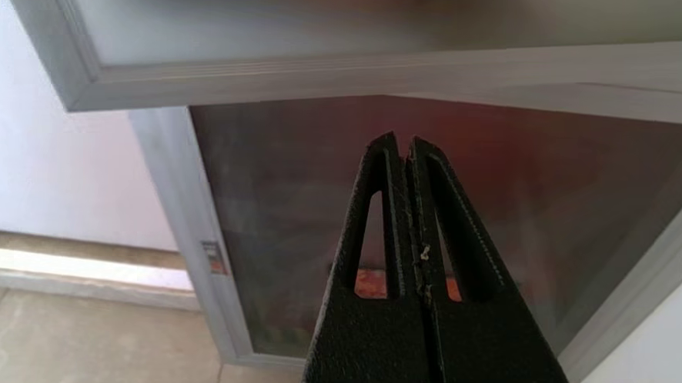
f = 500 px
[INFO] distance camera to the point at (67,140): 89.8 cm
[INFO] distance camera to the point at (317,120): 50.0 cm
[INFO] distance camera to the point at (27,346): 119.7 cm
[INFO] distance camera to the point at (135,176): 95.3 cm
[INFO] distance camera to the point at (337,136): 51.3 cm
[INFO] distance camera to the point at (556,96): 43.2 cm
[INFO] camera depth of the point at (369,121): 49.0 cm
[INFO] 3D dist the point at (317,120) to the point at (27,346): 107.9 cm
